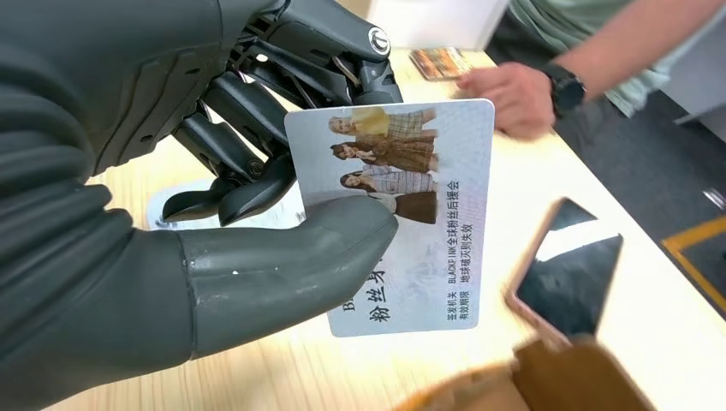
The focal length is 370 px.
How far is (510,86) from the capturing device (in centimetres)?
44.4

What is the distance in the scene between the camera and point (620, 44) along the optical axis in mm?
472

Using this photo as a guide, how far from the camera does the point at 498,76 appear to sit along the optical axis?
17.61 inches

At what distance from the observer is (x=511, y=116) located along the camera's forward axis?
1.489ft

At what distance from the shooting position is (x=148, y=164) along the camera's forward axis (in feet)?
0.982

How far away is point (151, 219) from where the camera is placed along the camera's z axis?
274 mm
